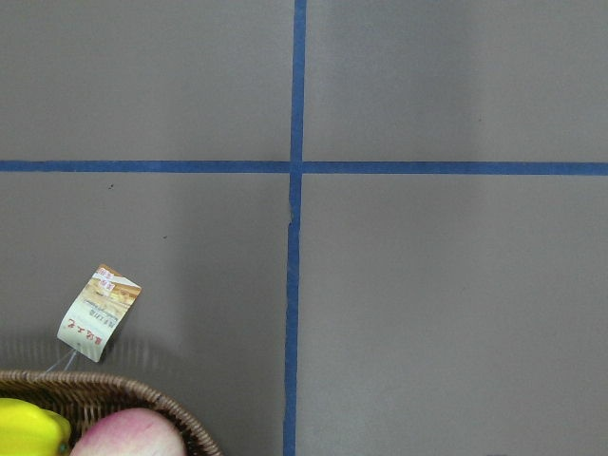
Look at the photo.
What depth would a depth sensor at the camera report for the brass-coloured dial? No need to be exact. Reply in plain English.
I can't tell, because I don't see any brass-coloured dial.
